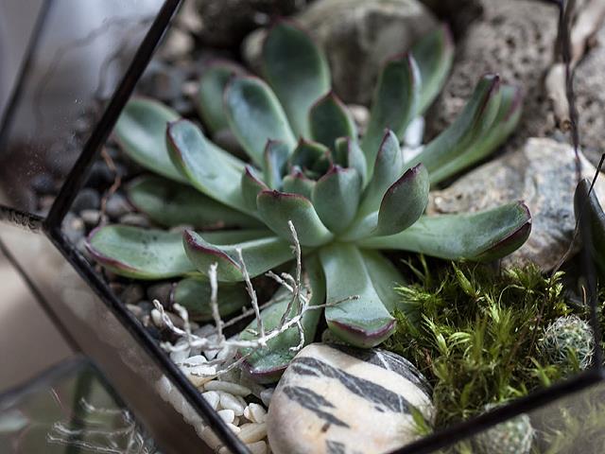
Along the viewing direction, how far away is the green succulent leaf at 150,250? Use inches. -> Approximately 12.7 in
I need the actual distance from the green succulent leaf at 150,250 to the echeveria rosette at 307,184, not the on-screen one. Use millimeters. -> Approximately 51 mm
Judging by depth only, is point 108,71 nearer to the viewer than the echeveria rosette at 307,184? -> No
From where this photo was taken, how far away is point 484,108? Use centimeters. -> Approximately 31.6 cm
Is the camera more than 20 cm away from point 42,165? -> Yes
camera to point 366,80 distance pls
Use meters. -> Approximately 0.410 m
